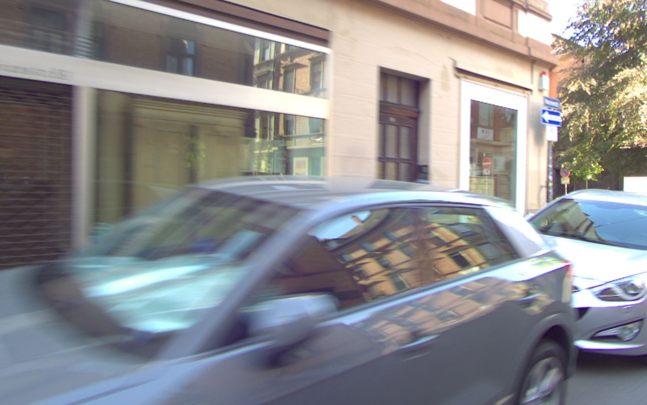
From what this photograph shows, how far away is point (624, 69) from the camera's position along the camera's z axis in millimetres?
21843

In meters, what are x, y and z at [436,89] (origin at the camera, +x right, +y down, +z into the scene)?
(1.86, -1.80, 7.76)

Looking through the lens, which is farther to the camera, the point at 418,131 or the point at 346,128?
the point at 418,131

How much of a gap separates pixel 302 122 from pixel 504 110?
492 cm

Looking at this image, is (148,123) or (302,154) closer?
(148,123)

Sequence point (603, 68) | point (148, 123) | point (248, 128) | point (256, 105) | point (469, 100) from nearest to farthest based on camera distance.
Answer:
point (148, 123), point (256, 105), point (248, 128), point (469, 100), point (603, 68)

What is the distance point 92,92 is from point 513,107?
770 centimetres

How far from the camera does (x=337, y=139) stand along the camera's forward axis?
258 inches

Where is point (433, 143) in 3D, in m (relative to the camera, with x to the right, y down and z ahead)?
(1.81, -0.94, 7.77)

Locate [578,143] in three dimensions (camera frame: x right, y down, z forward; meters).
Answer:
(13.15, -2.94, 24.09)

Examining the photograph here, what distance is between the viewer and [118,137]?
17.3 ft

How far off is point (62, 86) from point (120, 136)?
2.94ft

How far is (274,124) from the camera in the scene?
25.0 ft

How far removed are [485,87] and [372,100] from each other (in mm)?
2863

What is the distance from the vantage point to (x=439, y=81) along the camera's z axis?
7.78 m

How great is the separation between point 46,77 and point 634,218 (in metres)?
7.36

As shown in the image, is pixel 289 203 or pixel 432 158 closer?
pixel 289 203

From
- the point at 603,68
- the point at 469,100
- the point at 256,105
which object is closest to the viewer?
the point at 256,105

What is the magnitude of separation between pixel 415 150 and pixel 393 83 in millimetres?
1109

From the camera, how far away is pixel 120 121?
5.31 meters

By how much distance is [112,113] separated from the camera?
5183 mm

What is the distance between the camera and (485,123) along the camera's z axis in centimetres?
1002

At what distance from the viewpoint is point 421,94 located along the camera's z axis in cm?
788
